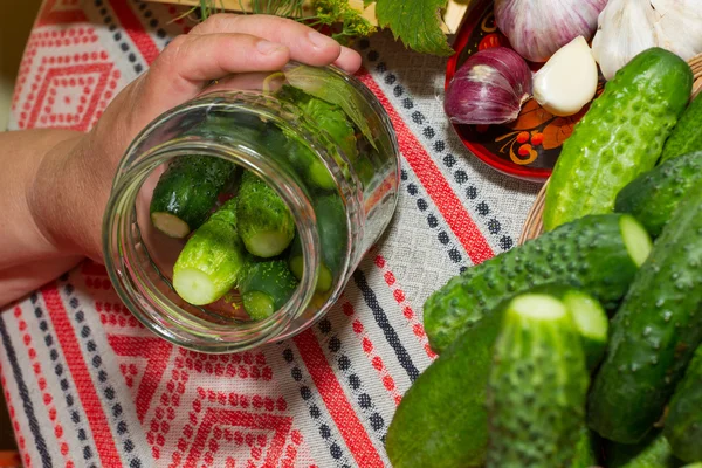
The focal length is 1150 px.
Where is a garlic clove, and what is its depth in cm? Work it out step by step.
Pixel: (566, 80)
Opposite edges: (550, 111), (586, 42)
Size in the image = √((586 - 550)² + (111 - 42)²) = 78 px
Real size ≈ 3.5 cm
Distance from the camera = focal length · real size / size in the image = 1150 · 3.5 / 78 = 51.6 cm
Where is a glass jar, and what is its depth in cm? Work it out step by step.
Pixel: (288, 166)
Opposite edges: (126, 304), (377, 101)
Size in the image = √((377 - 126)² + (304 - 101)²) = 323 px
Real size ≈ 13.7 cm
Distance from the camera = focal length · real size / size in the image = 1150 · 13.7 / 323 = 48.8 cm
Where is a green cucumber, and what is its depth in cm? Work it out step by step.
Pixel: (543, 263)
Opposite edges: (424, 315), (646, 235)
Size in the image = √((646 - 424)² + (315 - 235)²) = 236 px
Real size ≈ 9.1 cm
Distance from the camera = focal length · real size / size in the image = 1150 · 9.1 / 236 = 44.3 cm
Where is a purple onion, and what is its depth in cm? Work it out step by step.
Pixel: (488, 88)
Opposite edges: (447, 115), (525, 63)
Size in the image = √((525 - 447)² + (115 - 63)²) = 94 px
Real size ≈ 4.3 cm
Distance from the camera = focal length · real size / size in the image = 1150 · 4.3 / 94 = 52.6 cm
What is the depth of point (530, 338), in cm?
40.4
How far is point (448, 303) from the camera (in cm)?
46.3
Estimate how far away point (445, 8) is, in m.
0.56
